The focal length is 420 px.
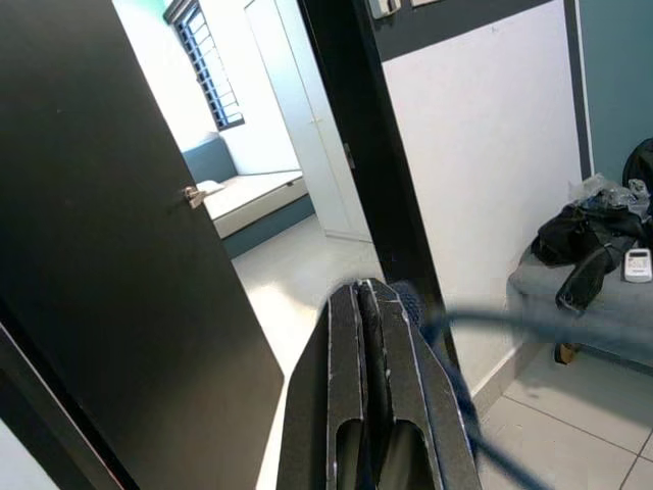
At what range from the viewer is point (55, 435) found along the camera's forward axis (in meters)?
0.61

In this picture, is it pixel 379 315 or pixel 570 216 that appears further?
pixel 570 216

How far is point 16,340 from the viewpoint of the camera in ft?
2.16

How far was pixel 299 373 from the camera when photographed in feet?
0.26

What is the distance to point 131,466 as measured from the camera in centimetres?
78.3

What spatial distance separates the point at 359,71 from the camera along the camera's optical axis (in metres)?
0.85

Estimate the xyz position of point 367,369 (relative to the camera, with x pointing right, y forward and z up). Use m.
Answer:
(0.008, 0.081, -0.025)

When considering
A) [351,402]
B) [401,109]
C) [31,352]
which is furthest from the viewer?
[401,109]

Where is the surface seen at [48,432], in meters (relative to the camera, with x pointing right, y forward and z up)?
(-0.412, 0.602, -0.278)

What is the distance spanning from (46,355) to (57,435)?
0.14 m

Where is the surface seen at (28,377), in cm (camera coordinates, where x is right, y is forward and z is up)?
(-45.9, 62.4, -20.4)

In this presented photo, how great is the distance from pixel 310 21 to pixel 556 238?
2.613 feet

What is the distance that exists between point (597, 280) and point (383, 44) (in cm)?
73.5

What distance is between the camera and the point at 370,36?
0.81 metres

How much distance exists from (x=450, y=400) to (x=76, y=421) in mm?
836

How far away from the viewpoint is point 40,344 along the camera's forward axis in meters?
0.69

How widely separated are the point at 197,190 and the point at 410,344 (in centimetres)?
117.3

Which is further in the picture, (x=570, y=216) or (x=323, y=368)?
(x=570, y=216)

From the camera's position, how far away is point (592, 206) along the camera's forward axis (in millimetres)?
1049

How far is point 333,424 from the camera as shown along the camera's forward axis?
0.217 feet

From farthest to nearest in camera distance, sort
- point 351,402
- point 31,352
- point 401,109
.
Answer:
point 401,109 → point 31,352 → point 351,402

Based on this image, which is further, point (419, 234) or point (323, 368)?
point (419, 234)
